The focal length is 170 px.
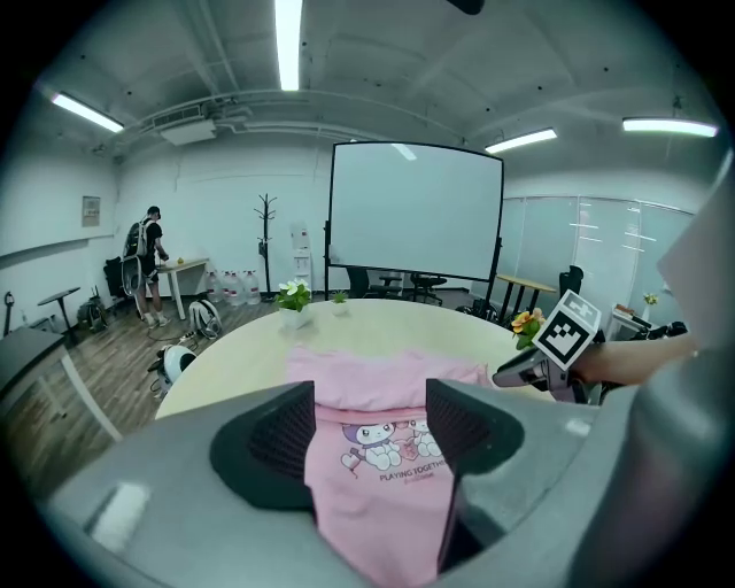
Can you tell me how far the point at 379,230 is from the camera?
1.129 meters

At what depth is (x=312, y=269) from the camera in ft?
9.587

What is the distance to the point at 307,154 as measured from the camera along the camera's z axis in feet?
7.867

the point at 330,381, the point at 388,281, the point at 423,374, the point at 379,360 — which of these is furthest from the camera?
the point at 388,281

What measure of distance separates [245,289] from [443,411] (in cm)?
318.3

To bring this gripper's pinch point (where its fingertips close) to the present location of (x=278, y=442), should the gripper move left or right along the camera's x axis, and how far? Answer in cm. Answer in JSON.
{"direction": "left", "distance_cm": 4.5}

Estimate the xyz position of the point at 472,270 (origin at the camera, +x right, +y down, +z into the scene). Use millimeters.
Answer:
(725, -191, 1118)

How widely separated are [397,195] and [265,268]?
8.158 ft

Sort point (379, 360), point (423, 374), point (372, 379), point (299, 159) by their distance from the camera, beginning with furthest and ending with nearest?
point (299, 159) > point (379, 360) > point (423, 374) > point (372, 379)

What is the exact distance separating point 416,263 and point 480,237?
1.609 ft

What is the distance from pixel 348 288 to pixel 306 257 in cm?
100.9

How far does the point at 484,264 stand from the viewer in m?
1.093

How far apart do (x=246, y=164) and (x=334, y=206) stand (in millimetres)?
2642

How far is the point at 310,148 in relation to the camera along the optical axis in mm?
2385

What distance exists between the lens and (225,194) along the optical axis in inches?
84.61

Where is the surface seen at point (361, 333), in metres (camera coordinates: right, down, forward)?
(-0.026, 0.109, 0.511)

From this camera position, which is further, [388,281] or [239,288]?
[239,288]

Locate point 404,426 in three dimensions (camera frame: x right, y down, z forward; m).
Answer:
(0.052, 0.196, 0.224)

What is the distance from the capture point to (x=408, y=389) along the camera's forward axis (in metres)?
0.263

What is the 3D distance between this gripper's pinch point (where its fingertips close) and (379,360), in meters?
0.296

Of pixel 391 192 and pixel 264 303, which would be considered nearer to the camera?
pixel 391 192

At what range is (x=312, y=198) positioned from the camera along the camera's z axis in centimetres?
262.8

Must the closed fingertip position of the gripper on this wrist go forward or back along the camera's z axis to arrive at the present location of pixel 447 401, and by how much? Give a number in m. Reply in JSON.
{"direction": "back", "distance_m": 0.038}

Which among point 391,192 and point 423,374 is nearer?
point 423,374

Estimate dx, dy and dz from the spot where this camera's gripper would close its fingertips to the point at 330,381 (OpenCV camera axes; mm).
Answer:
(-70, 79, 142)

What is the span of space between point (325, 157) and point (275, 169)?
0.890m

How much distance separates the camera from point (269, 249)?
2.607 metres
